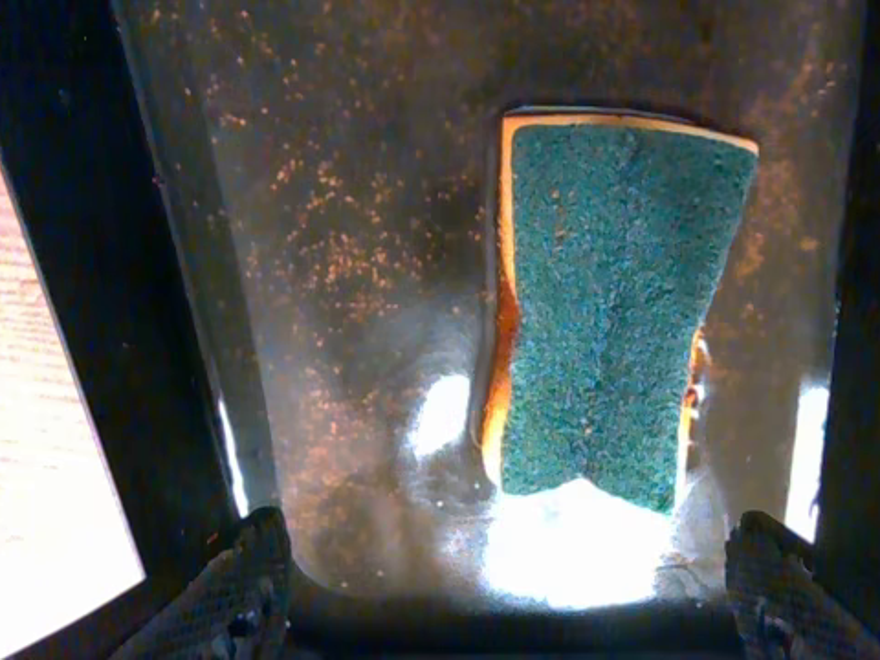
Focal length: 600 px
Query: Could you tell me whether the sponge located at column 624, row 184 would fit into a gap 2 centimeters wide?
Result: no
